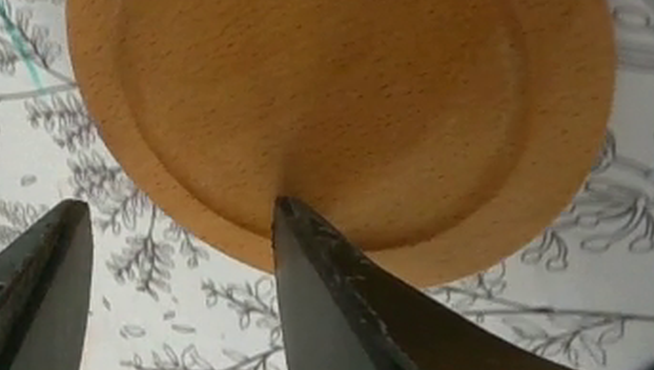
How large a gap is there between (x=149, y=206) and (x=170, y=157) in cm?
2.5

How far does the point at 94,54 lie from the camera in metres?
0.142

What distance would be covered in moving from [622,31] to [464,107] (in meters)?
0.024

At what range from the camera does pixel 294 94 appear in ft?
0.442

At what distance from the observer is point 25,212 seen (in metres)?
0.184

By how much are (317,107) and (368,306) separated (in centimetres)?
4.7

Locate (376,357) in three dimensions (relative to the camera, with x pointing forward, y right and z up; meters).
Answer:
(0.080, 0.004, -0.016)

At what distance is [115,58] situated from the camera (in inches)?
5.54

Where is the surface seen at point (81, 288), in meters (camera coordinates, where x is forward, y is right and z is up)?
(0.130, -0.040, -0.017)

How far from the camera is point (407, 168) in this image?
13.7 cm

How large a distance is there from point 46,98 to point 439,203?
8.1 cm

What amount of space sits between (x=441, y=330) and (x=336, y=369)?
0.012 meters

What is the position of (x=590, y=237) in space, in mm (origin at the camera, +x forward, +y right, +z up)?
(147, 42, -8)

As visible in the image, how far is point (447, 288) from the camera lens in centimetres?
16.2

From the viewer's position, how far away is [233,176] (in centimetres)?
14.8

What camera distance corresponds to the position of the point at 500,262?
15.5cm

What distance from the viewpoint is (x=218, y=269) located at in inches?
6.93
